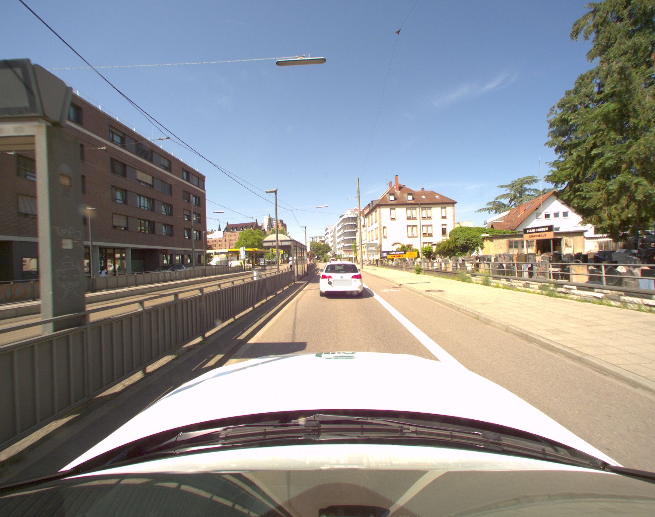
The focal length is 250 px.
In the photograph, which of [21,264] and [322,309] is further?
[21,264]

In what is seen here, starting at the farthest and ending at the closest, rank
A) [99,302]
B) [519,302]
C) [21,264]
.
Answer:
1. [21,264]
2. [99,302]
3. [519,302]

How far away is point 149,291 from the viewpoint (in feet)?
51.2

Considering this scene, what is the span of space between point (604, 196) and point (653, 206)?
1156 millimetres

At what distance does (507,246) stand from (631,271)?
83.2 ft

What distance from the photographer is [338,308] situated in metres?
7.56

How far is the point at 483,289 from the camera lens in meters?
9.76

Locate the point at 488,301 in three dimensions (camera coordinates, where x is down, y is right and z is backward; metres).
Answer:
(1.28, 4.94, -7.55)

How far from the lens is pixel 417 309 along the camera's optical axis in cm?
726

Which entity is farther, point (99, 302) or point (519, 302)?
point (99, 302)

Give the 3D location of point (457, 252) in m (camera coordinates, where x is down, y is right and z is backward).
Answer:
(-0.79, 17.58, -33.33)

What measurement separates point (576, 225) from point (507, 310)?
5.76m

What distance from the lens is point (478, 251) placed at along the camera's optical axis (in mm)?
30667

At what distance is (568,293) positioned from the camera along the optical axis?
697cm

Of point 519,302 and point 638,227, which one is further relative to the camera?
point 638,227

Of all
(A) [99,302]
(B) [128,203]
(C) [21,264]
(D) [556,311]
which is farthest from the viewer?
(B) [128,203]

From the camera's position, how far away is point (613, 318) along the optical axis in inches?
195

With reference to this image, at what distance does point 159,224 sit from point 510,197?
92.2 m

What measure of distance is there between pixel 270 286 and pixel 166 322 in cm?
581

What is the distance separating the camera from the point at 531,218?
43.7m

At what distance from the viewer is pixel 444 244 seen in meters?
33.8

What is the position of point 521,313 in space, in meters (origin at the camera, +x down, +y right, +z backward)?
(1.31, 4.72, -5.99)

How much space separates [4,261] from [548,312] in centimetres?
3168
